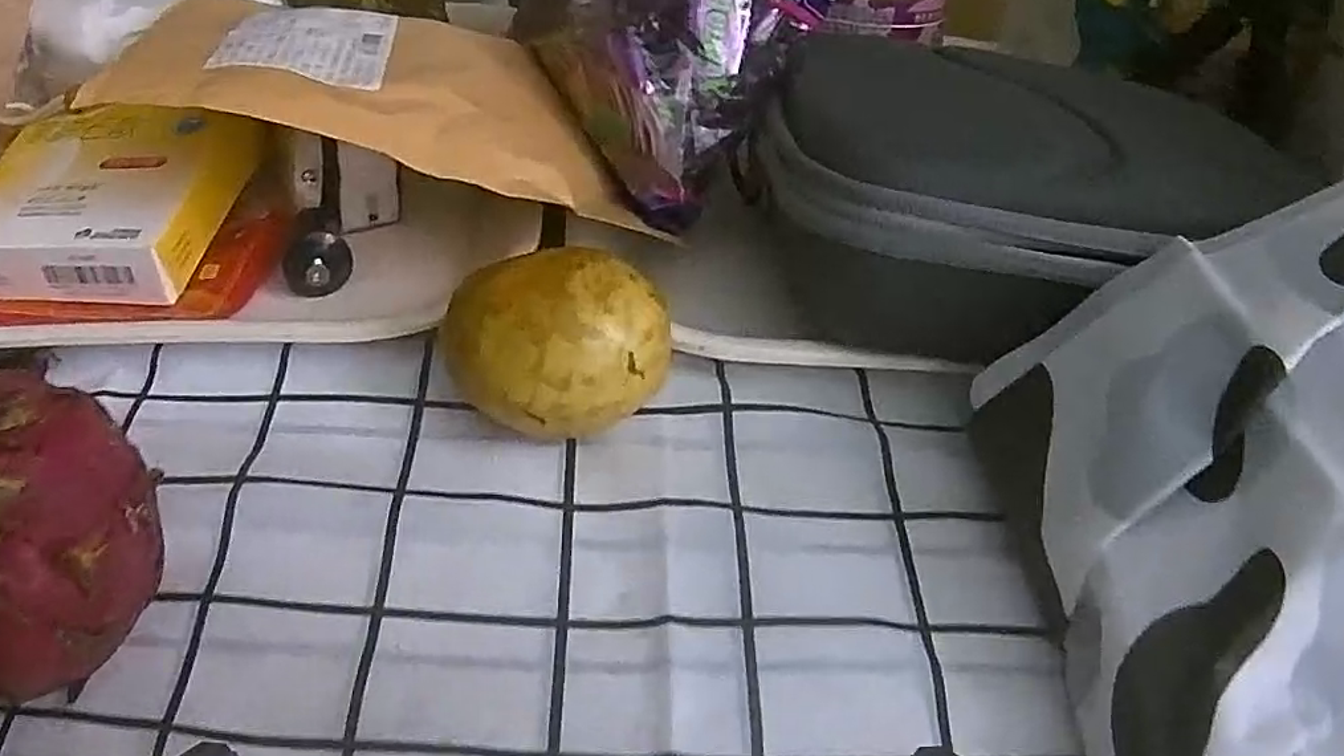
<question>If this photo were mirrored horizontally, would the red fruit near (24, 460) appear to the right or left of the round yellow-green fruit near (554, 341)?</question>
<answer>right</answer>
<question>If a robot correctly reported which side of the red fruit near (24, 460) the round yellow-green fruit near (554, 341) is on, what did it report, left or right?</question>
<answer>right</answer>
